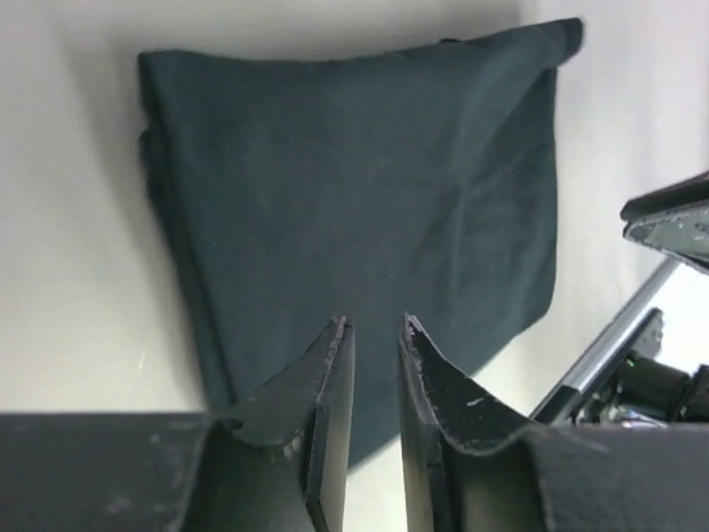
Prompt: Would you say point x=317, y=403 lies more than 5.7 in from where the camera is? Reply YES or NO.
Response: NO

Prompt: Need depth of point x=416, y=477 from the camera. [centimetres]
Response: about 6.9 cm

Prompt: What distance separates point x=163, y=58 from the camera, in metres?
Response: about 0.174 m

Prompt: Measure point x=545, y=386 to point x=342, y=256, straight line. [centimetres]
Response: about 31.9 cm

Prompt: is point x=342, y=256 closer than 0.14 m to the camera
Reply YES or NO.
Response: NO

